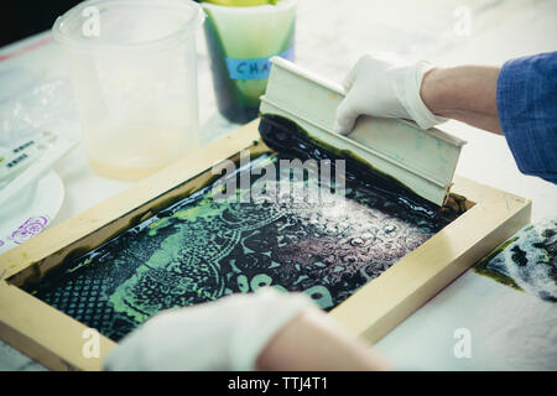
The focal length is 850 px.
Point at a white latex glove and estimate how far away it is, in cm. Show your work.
Location: (208, 334)
Opposite edges: (104, 361), (315, 307)
Span in the image = √((315 − 104)² + (361 − 307)²) = 218 px
Actual span ≈ 15.4 cm
Depth = focal length × actual span / span in the image = 850 × 15.4 / 218 = 60.0 cm
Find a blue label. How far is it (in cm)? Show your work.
Location: (254, 66)
Opposite edges: (228, 72), (293, 56)
Span in the image = √((293 − 228)² + (72 − 56)²) = 67 px
Actual span ≈ 8.0 cm
Depth = focal length × actual span / span in the image = 850 × 8.0 / 67 = 101.5 cm
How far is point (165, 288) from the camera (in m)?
0.774
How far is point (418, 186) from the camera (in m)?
0.837
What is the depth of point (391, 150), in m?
0.853
